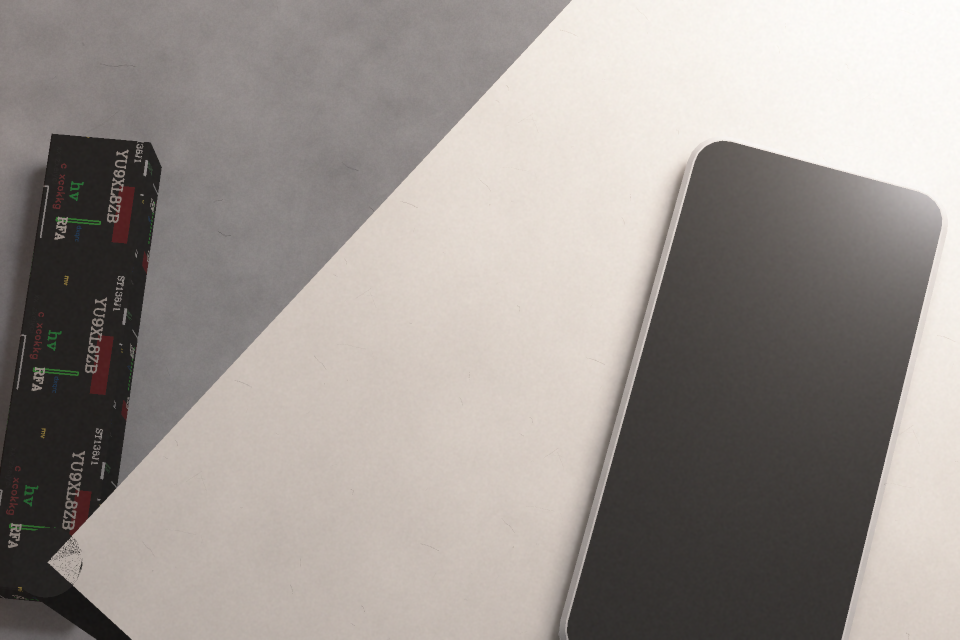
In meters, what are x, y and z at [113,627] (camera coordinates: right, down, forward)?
(-0.112, 0.094, 0.671)

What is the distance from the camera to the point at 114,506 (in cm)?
60.1

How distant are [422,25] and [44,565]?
18.98 inches

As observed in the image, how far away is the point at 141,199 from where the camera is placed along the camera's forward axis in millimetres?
965

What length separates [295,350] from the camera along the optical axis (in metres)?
0.612

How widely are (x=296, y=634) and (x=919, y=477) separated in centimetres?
17.6

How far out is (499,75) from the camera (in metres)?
1.017

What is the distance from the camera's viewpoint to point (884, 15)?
638 mm

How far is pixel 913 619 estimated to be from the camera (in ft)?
1.942

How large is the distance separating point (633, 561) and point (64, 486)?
1.335 feet

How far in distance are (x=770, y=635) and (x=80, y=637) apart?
17.64 inches

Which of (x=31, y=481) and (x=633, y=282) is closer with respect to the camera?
(x=633, y=282)

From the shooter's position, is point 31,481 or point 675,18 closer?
point 675,18

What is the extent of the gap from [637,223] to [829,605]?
0.120 m

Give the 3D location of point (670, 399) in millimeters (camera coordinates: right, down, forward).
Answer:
(52, 22, 600)

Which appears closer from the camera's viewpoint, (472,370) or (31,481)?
(472,370)

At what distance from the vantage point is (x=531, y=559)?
1.957 feet

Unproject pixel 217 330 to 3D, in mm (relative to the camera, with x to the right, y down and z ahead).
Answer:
(-118, 5, 985)

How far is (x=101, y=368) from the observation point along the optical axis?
94.5 cm

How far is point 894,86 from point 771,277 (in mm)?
72

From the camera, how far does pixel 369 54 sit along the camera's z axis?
1.020m
